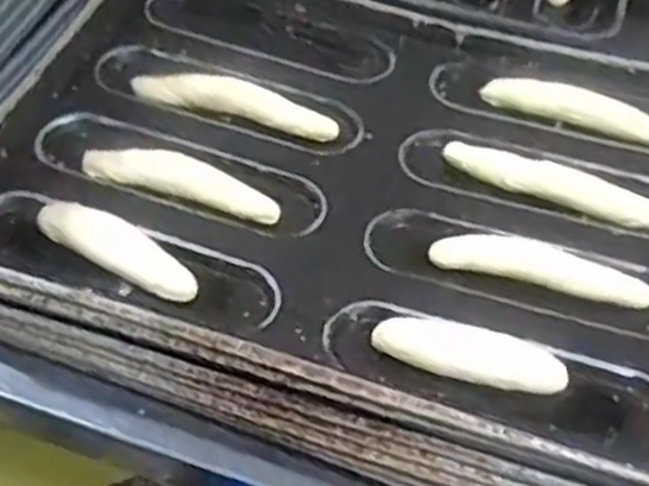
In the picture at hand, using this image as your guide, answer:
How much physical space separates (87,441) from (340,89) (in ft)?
1.11

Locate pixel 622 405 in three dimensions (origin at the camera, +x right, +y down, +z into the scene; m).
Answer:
(0.177, 0.097, 0.539)

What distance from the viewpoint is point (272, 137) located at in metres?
0.70

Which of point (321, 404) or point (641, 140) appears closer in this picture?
point (321, 404)

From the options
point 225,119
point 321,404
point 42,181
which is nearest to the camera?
point 321,404

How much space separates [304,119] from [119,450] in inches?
11.24

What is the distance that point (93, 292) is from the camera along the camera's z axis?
1.803 feet

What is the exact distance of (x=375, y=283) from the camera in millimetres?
600

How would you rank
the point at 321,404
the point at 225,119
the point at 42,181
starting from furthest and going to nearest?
the point at 225,119
the point at 42,181
the point at 321,404

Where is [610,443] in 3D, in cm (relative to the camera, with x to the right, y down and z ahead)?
(16.4, 11.5, 51.9)

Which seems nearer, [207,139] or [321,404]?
[321,404]

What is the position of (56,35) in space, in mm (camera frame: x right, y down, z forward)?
(-214, -166, 729)

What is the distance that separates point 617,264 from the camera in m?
0.61

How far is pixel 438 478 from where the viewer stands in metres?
0.55

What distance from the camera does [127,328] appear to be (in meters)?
0.55

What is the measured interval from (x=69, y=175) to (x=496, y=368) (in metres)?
0.32

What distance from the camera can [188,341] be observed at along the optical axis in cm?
53.7

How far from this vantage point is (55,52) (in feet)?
2.39

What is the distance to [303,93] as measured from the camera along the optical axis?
0.73 meters

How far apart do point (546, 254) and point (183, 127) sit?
0.28 m

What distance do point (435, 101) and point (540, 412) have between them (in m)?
0.30

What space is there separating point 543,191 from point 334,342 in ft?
0.67

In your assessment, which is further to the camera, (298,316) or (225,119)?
(225,119)
